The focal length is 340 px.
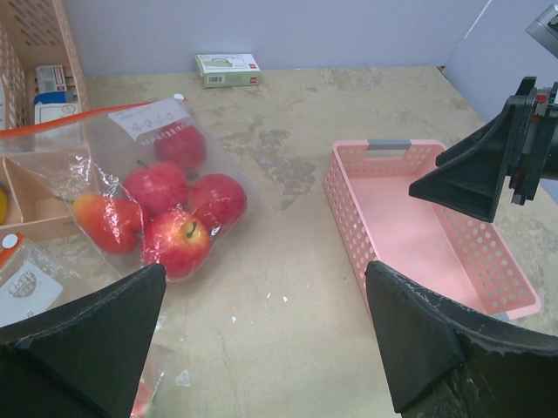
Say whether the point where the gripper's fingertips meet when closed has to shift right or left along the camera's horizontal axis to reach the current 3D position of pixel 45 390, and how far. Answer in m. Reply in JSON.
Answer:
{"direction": "left", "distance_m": 0.044}

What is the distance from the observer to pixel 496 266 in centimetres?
48.1

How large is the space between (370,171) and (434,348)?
0.516 m

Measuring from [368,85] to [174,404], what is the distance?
70.5 cm

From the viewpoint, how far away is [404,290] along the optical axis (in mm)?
112

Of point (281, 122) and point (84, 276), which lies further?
point (281, 122)

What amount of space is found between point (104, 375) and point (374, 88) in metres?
0.781

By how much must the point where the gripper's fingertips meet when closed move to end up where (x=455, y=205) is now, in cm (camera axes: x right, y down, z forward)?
(16.6, -3.1, 16.1)

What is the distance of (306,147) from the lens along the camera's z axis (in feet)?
1.982

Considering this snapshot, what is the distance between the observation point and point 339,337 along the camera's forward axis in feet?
1.414

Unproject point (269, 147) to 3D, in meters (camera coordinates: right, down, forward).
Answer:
(-0.023, -0.111, 0.583)

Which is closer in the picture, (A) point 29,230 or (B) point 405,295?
(B) point 405,295

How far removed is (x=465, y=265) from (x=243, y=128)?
428mm

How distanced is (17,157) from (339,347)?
1.422 ft

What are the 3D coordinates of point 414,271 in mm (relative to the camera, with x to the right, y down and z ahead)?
(198, 89, 510)

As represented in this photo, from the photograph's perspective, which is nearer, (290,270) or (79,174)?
(79,174)

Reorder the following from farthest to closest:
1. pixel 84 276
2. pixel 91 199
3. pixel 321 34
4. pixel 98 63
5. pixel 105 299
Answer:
1. pixel 321 34
2. pixel 98 63
3. pixel 84 276
4. pixel 91 199
5. pixel 105 299

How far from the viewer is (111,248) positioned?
36.3 centimetres

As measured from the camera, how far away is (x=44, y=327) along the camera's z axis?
78mm

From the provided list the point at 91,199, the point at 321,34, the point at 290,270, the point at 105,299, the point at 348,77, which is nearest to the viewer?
the point at 105,299

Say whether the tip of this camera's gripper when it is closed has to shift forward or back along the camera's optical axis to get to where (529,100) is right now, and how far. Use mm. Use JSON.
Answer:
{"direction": "forward", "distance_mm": 92}

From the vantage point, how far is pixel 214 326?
404mm

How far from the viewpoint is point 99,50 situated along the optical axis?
0.564 m

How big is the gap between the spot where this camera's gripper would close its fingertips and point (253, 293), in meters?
0.301

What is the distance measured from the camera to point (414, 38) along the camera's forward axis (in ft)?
2.596

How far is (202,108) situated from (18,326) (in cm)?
56.6

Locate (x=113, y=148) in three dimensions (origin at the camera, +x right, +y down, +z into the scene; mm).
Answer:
(-197, -74, 391)
